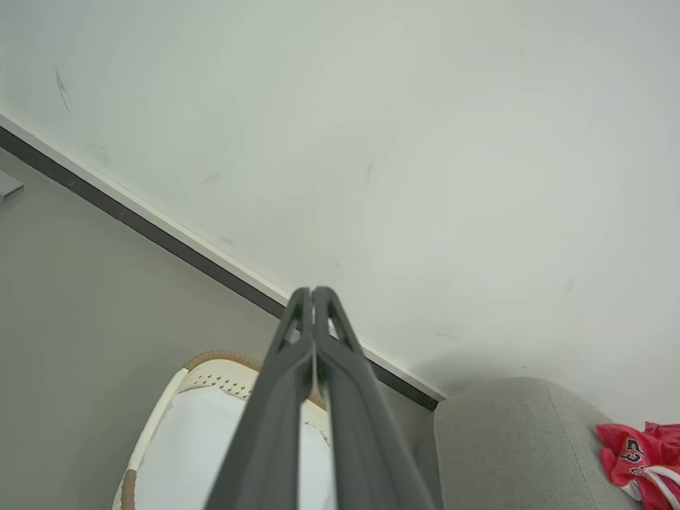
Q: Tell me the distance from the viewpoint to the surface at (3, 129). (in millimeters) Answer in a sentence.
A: The distance from the camera to the surface at (3, 129) is 544 mm.
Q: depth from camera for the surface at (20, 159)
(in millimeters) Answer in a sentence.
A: The distance from the camera to the surface at (20, 159) is 581 mm.
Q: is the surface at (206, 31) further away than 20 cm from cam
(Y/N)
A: Y
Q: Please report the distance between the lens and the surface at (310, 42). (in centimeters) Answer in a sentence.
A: The surface at (310, 42) appears at a camera distance of 47.7 cm.
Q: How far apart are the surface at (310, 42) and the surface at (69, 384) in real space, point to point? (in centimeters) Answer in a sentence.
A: Going straight from the surface at (310, 42) to the surface at (69, 384) covers 57.3 cm.
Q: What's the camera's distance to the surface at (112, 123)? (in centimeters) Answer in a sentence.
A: In this image, the depth of the surface at (112, 123) is roughly 55.2 cm.
